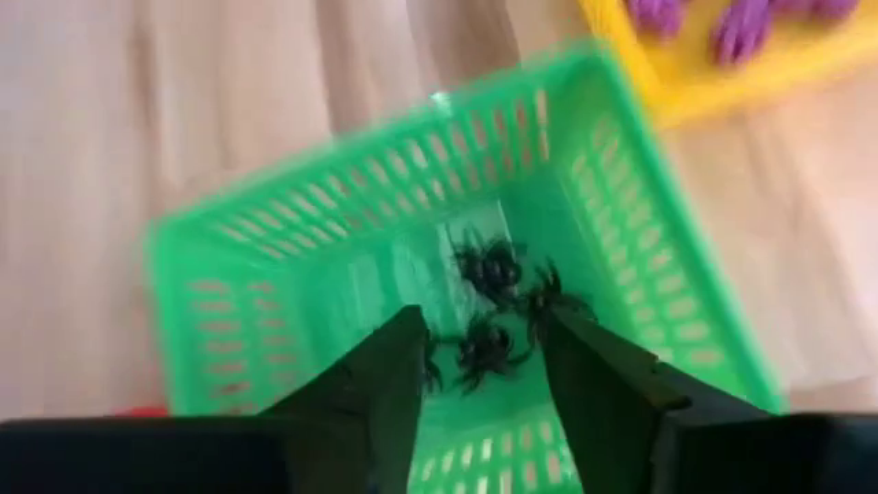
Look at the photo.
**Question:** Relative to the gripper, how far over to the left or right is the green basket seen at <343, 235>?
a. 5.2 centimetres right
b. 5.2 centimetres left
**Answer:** b

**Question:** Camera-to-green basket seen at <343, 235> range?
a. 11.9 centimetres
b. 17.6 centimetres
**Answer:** b

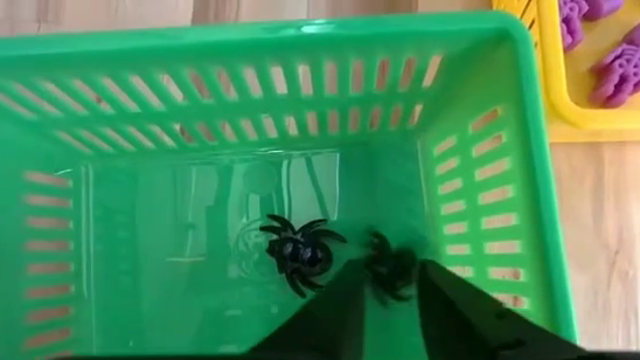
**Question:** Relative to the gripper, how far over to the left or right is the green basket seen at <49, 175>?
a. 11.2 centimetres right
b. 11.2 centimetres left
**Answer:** b

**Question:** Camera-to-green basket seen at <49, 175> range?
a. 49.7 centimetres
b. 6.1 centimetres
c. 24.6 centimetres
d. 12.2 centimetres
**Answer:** d

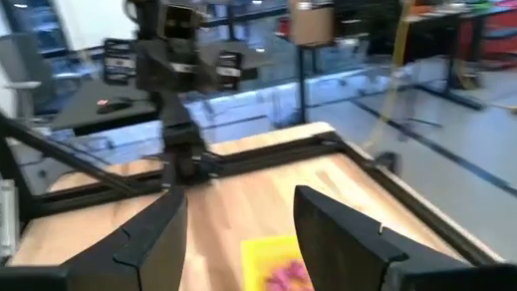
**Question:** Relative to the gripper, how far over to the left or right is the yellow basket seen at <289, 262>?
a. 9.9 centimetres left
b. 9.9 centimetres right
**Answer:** b

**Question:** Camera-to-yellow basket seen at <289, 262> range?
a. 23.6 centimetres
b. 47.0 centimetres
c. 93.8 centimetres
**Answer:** b

